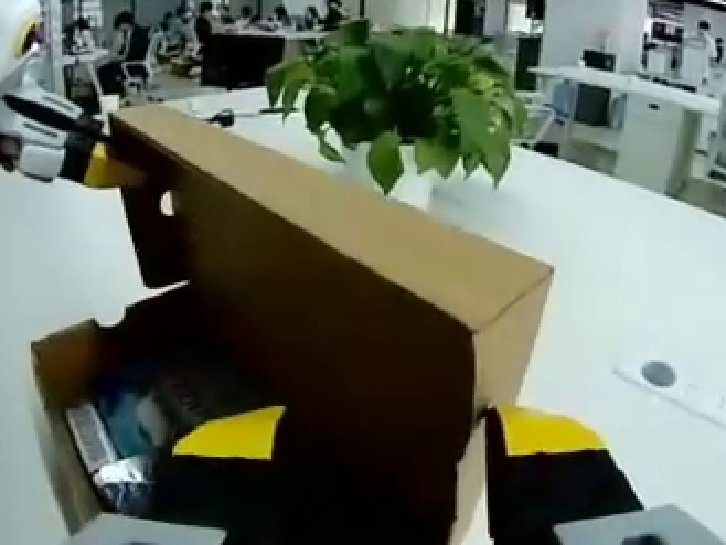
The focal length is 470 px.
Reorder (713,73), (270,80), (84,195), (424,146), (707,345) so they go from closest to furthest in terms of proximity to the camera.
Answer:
1. (707,345)
2. (424,146)
3. (270,80)
4. (84,195)
5. (713,73)

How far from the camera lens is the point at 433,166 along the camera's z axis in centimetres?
59.8

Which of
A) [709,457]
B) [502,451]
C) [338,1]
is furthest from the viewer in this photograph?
[338,1]

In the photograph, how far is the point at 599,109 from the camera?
429.7 cm

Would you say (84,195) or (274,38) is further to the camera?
(274,38)

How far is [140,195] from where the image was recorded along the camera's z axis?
1.042 feet

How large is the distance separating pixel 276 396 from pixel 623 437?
0.957 ft

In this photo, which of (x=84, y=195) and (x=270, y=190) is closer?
(x=270, y=190)

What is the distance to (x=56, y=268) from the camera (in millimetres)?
552

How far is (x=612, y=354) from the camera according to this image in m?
0.439

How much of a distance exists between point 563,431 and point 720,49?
6.897 m

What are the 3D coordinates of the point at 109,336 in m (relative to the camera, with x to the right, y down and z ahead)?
(-0.209, 0.059, 0.344)

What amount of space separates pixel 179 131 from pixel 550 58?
579.3 cm

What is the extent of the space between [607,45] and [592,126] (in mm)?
1107

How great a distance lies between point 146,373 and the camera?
35.6 cm

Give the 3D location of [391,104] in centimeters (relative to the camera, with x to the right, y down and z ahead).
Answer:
(3.5, -21.1, 56.0)

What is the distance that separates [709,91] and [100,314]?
5.388m

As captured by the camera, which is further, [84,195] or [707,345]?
[84,195]

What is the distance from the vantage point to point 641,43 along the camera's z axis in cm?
446.1

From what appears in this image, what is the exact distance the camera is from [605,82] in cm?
272.5

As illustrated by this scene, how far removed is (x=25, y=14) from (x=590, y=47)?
18.616 ft

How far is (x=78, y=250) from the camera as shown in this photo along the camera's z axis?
0.594 m

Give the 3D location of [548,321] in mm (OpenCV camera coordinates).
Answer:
(207, 59, 494)
